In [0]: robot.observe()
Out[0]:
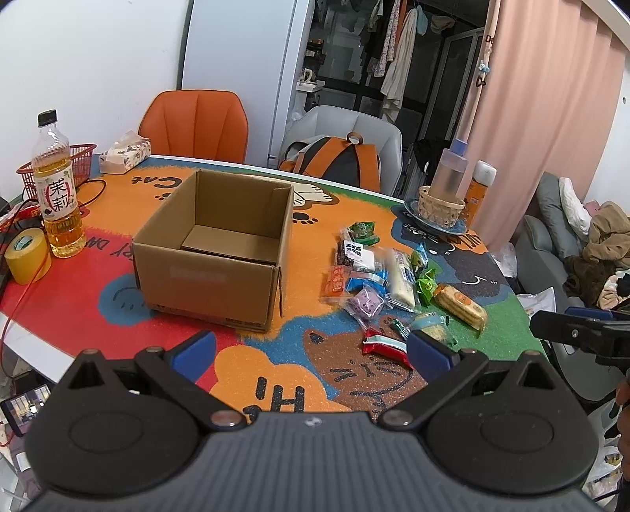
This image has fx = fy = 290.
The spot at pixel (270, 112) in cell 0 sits 1.19 m from the camera.
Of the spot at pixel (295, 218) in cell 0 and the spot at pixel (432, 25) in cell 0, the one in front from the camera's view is the spot at pixel (295, 218) in cell 0.
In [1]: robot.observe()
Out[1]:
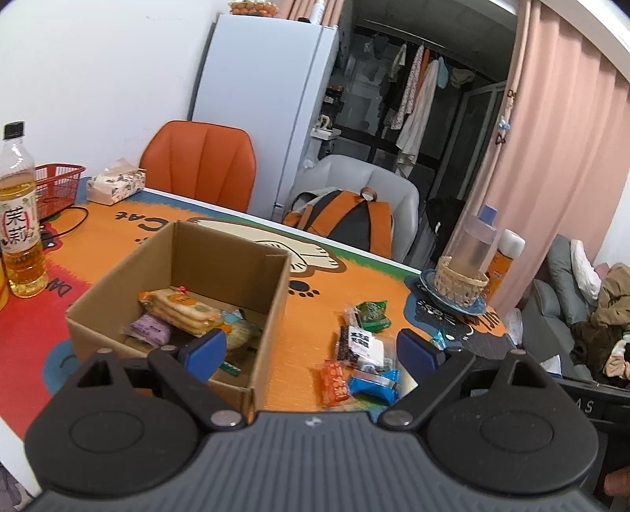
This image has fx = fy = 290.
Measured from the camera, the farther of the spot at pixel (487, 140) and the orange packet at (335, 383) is the spot at pixel (487, 140).
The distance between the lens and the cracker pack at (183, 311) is 0.27 m.
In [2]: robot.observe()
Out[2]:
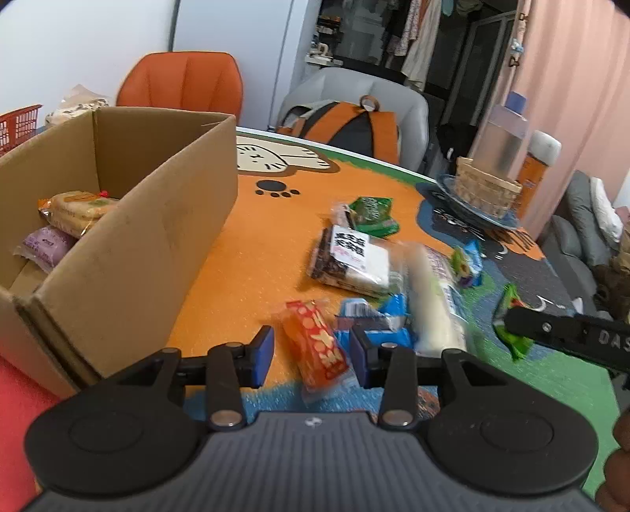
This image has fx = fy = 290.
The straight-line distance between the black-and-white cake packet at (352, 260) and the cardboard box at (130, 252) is 0.16 m.
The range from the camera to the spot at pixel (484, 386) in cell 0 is 0.08 m.
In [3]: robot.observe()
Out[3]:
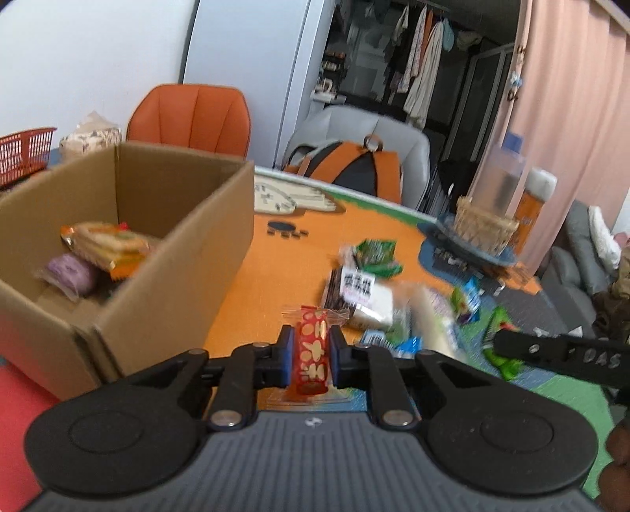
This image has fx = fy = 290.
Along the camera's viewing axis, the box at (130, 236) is 0.19 m out.
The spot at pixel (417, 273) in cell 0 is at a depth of 0.47 m.
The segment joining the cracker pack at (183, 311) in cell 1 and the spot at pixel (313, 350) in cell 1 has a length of 0.17 m.
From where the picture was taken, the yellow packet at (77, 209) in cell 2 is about 0.15 m away.
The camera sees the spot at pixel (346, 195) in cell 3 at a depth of 0.54 m.
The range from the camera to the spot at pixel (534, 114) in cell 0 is 1.34 m.
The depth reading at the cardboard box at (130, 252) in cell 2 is 0.10 m.
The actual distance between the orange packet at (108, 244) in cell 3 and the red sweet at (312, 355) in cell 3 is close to 0.16 m.
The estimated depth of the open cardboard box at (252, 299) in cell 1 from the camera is 0.37 m.
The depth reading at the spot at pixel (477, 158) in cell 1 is 2.23 m.
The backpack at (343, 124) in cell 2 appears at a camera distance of 0.74 m.
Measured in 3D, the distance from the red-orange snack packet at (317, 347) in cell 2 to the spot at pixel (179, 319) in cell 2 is 0.09 m.
